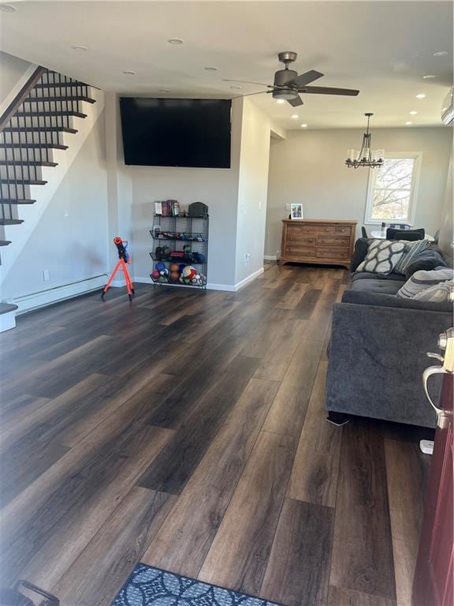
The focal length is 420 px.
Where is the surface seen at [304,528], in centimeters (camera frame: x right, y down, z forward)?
(33, 96, 181)

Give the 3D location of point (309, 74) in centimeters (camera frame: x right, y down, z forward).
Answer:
(71, -198, 368)

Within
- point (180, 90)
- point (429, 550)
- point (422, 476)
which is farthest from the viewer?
point (180, 90)

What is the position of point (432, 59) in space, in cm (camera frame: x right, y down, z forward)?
(190, -225, 393)

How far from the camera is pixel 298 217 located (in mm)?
8984

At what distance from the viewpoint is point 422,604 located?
1.27 meters

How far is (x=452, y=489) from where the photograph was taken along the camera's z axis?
107 cm

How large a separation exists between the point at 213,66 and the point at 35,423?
3755mm

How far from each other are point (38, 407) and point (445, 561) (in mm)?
2451

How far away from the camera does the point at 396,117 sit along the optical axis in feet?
23.0

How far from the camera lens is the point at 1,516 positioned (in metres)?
1.82

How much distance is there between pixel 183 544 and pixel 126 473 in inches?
21.6

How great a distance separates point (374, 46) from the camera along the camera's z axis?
3.68 meters

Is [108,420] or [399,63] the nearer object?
[108,420]

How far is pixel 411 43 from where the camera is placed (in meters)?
3.56

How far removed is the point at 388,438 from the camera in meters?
2.52

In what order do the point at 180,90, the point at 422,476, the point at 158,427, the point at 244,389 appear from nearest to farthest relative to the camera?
1. the point at 422,476
2. the point at 158,427
3. the point at 244,389
4. the point at 180,90

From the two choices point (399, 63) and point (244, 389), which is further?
point (399, 63)

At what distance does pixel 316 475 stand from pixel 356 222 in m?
7.06

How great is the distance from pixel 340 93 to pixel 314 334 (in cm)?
238

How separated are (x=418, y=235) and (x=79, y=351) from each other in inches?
200

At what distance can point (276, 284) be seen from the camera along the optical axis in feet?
22.8

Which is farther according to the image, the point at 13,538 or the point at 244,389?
the point at 244,389
